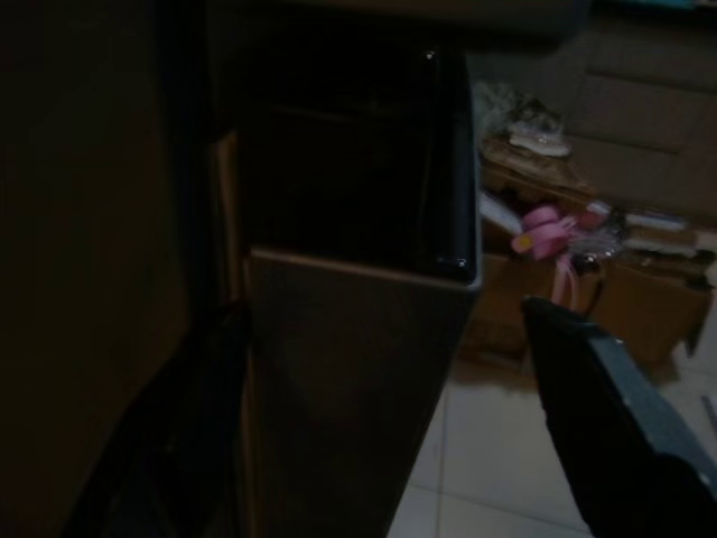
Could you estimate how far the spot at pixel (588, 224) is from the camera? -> The range from the camera to the spot at pixel (588, 224) is 1081mm.
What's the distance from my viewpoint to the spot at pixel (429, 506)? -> Judging by eye, the spot at pixel (429, 506) is 880mm from the camera.
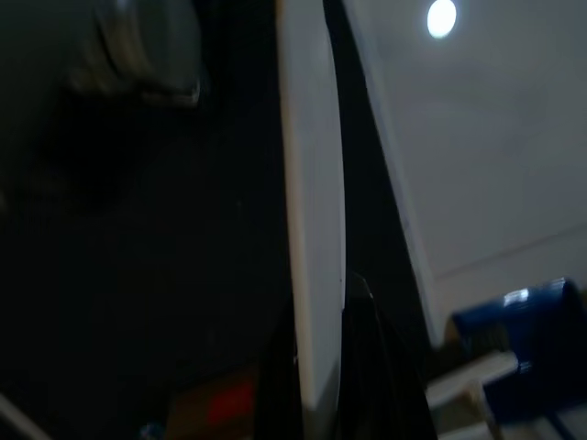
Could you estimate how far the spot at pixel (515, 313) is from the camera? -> The range from the camera to the spot at pixel (515, 313) is 826mm.
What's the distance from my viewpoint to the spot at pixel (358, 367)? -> Judging by eye, the spot at pixel (358, 367) is 68mm from the camera.
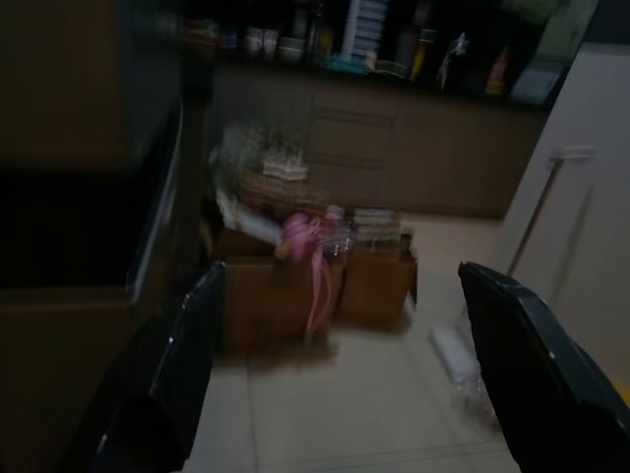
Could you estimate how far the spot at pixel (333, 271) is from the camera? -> The range from the camera to the spot at pixel (333, 271) is 1140mm.
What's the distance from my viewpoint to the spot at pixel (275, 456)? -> Judging by eye, the spot at pixel (275, 456) is 946mm from the camera.
